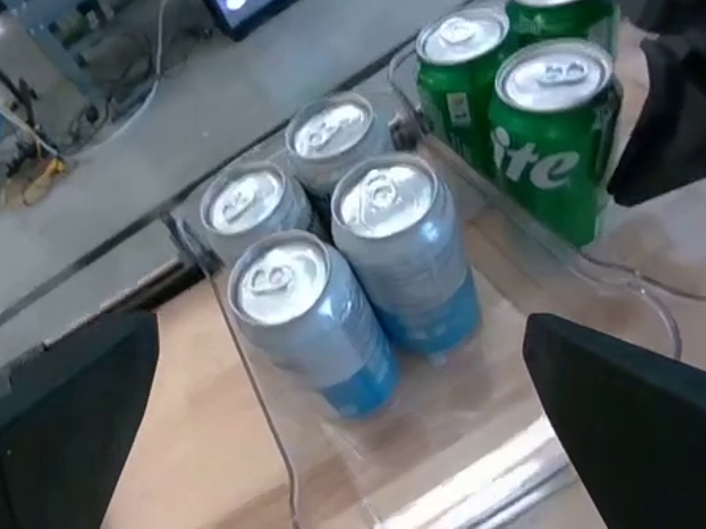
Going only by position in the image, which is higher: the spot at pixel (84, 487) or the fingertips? The fingertips
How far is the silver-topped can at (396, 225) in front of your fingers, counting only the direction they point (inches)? ~5.5 in
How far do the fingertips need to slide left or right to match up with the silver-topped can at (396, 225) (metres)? Right by 0.039 m
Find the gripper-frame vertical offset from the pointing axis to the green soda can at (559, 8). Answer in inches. Up by 3.4 in
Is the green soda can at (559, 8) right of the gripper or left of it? Right
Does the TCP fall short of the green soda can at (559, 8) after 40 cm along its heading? No
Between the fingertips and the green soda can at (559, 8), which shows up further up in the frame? The green soda can at (559, 8)
